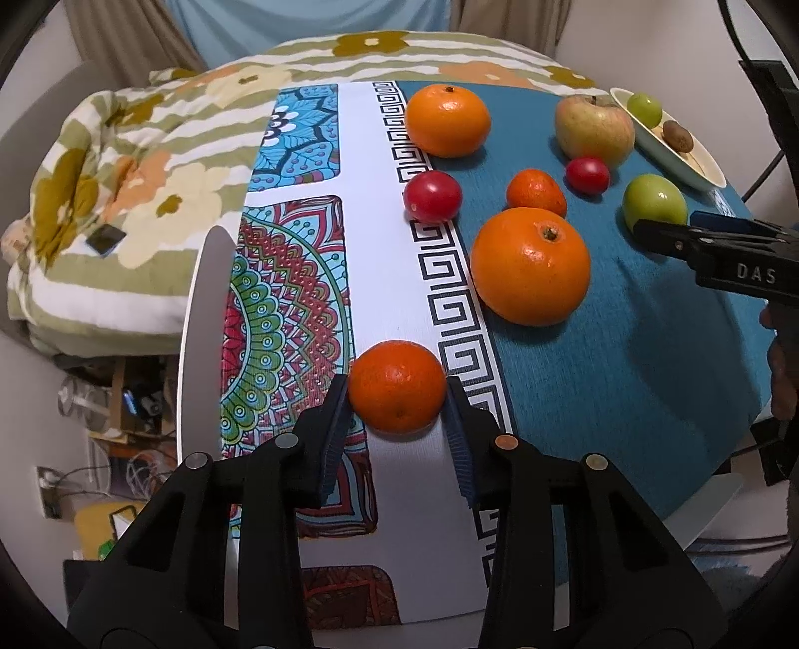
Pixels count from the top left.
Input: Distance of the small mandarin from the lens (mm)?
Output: ~102 millimetres.
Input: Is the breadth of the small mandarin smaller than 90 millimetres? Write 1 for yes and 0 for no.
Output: 1
